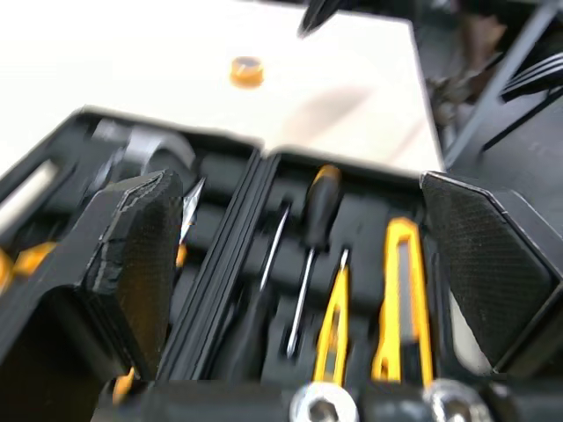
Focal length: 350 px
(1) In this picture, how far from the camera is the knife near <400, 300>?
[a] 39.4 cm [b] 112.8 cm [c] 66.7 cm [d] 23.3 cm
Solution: d
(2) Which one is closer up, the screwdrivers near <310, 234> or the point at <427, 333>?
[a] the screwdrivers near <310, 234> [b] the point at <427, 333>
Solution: b
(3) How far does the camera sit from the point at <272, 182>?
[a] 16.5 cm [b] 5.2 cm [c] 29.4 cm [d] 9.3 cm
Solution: c
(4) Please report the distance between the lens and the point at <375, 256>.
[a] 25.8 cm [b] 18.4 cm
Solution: a
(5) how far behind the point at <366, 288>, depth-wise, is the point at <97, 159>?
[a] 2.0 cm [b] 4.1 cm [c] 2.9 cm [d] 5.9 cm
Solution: d
